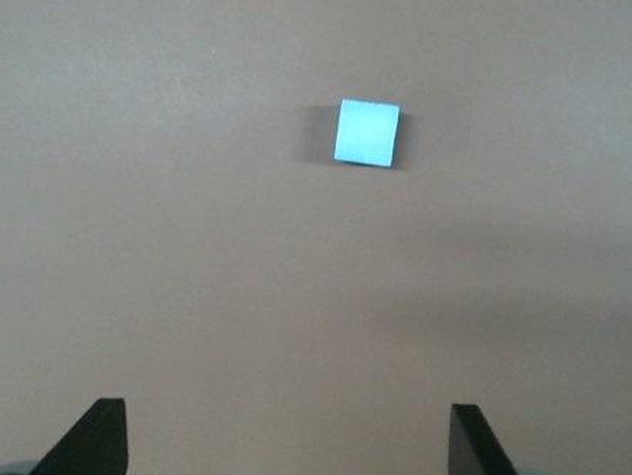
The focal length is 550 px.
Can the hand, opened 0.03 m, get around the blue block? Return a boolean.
false
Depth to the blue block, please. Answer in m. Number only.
0.561
